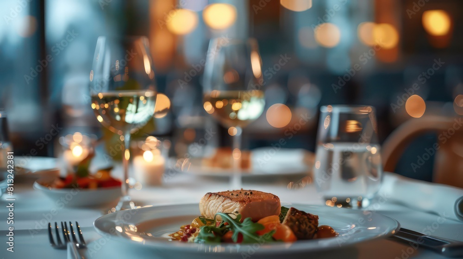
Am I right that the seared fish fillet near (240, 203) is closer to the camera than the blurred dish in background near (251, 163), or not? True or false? True.
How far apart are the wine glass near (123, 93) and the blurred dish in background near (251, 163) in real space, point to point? 15.1 inches.
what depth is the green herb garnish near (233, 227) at 25.3 inches.
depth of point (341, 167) 32.3 inches.
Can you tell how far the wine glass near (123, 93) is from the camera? 32.9 inches.
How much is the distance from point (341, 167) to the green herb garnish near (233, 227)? 8.9 inches.
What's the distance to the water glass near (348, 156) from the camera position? 32.5 inches.
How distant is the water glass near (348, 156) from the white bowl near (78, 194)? 12.8 inches.
